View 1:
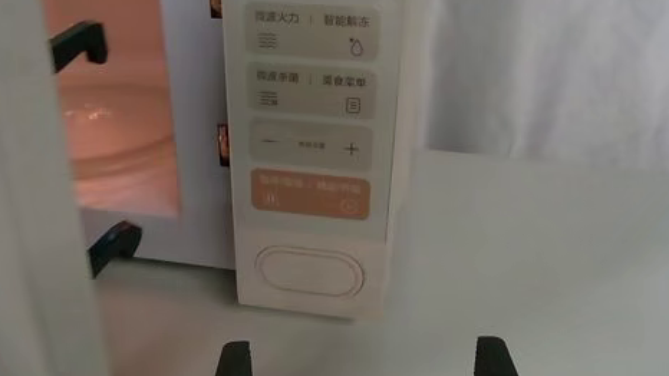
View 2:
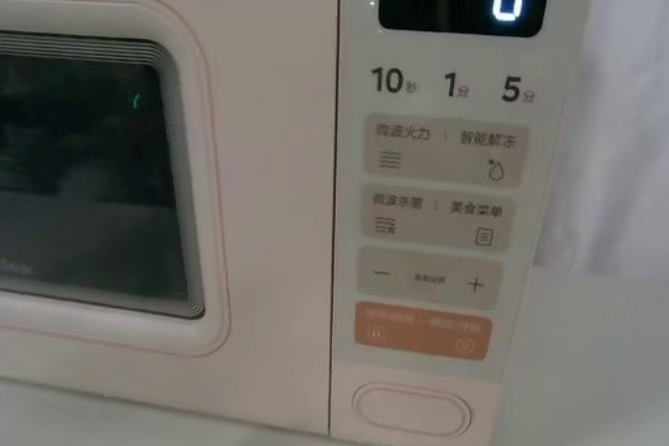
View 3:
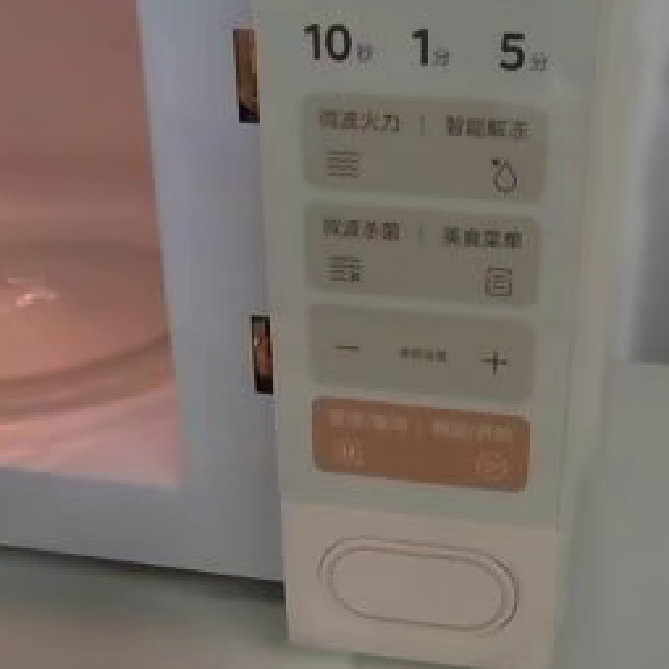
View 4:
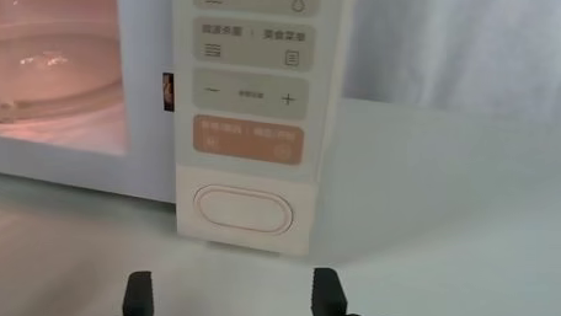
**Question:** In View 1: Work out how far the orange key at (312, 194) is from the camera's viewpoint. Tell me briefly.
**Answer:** Approximately 10.9 inches.

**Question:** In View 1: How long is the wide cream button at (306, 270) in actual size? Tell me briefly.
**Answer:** Around 2.3 inches, longest side.

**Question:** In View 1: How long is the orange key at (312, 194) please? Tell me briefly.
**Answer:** 2.3 inches, roughly.

